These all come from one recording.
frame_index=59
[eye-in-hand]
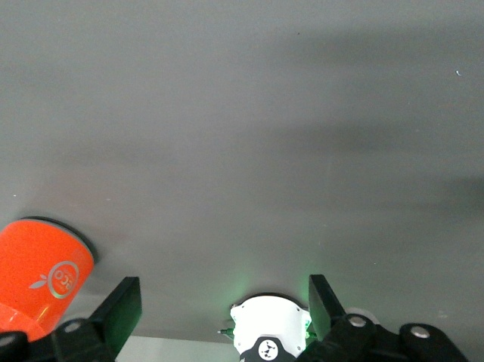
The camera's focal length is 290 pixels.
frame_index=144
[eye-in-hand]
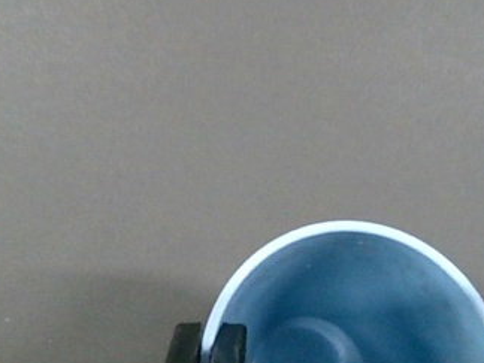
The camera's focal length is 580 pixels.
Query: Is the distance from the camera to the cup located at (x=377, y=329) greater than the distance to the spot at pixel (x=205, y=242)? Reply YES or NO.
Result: NO
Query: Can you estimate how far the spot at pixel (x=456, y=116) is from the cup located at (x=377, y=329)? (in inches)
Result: about 5.5 inches
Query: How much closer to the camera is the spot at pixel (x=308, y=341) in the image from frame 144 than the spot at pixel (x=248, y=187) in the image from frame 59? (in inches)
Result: 9.7 inches
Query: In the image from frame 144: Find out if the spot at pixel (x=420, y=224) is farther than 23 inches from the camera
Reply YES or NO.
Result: NO
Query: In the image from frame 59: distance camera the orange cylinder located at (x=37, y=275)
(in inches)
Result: about 19.6 inches
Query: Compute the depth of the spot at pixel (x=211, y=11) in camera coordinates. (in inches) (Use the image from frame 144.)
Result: about 10.9 inches
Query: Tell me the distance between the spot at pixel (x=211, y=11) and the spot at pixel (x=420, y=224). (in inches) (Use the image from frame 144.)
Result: about 5.8 inches
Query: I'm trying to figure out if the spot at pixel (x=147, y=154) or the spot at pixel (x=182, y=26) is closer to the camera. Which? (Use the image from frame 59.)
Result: the spot at pixel (x=182, y=26)
